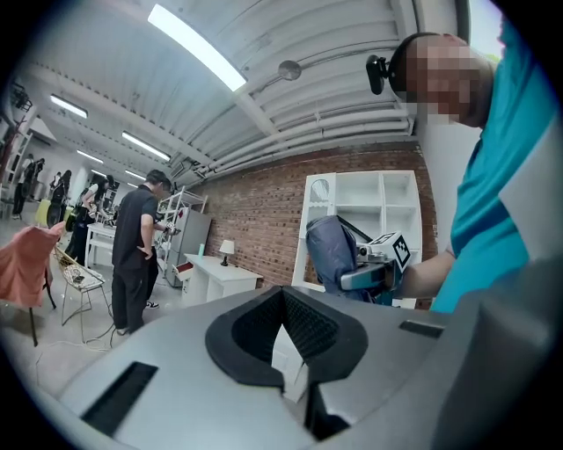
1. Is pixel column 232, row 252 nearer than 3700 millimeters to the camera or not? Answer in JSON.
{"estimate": true}
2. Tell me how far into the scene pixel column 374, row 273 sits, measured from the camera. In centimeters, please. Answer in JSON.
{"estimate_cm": 18.7}
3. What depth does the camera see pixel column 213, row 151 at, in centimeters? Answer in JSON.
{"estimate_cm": 258.2}
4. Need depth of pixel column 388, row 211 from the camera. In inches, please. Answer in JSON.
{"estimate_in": 37.1}
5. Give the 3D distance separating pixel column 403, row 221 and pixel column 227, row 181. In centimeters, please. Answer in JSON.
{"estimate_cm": 300.1}
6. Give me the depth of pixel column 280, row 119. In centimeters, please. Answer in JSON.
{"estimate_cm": 168.8}
